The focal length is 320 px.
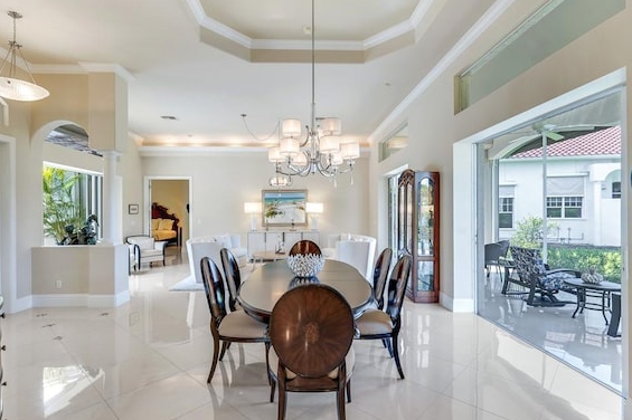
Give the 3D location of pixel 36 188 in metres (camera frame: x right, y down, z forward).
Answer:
(-4.01, -0.31, 4.45)

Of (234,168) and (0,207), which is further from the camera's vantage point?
(234,168)

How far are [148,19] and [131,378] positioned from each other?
134 inches

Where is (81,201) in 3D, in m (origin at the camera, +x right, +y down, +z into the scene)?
(-5.11, -0.18, 6.78)

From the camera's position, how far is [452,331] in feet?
11.6

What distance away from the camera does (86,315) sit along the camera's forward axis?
4.02m

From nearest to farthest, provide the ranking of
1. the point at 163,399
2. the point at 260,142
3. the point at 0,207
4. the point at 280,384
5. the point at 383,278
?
the point at 280,384 < the point at 163,399 < the point at 383,278 < the point at 0,207 < the point at 260,142

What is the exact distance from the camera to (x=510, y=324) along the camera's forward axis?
375 cm

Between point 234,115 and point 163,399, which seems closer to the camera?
point 163,399

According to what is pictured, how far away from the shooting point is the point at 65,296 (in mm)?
4358

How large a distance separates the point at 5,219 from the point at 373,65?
5217mm

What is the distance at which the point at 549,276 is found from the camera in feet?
12.6

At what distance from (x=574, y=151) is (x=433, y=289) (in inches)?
94.8

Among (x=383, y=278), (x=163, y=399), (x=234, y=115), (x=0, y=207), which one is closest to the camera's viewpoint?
(x=163, y=399)

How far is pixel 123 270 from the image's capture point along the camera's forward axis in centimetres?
454

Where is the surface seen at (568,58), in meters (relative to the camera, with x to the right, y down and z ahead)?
(1.88, -1.13, 2.40)

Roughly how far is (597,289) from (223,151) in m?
8.11

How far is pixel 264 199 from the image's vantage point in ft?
28.9

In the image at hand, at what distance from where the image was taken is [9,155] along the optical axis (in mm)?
4061

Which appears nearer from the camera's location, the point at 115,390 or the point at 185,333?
the point at 115,390

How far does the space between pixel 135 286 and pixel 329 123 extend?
15.4ft

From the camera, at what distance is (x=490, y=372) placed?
104 inches

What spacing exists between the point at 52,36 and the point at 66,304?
3.43m
